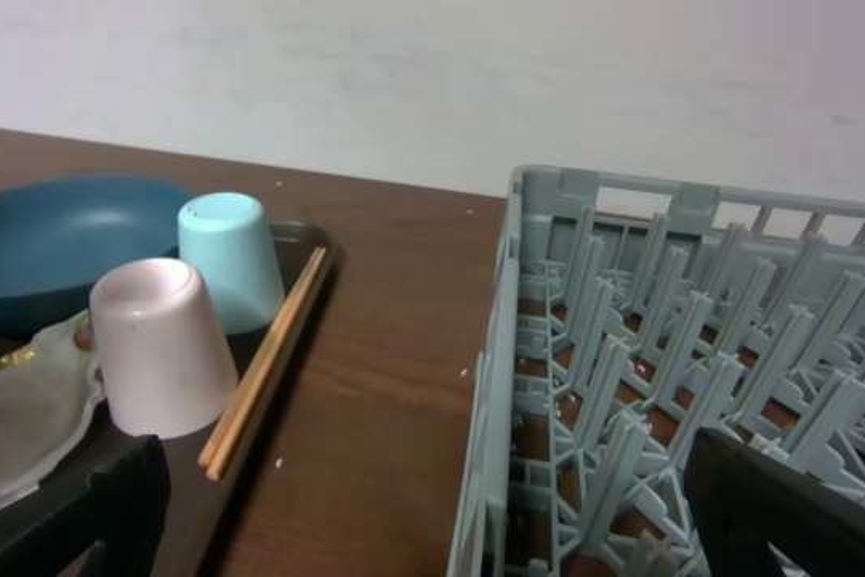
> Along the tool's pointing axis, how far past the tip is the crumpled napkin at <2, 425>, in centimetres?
About 14.6 centimetres.
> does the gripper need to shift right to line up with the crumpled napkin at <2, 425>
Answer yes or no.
no
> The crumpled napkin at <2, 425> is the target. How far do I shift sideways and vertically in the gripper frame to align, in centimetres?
22.6 centimetres to the left, then 11.1 centimetres down.
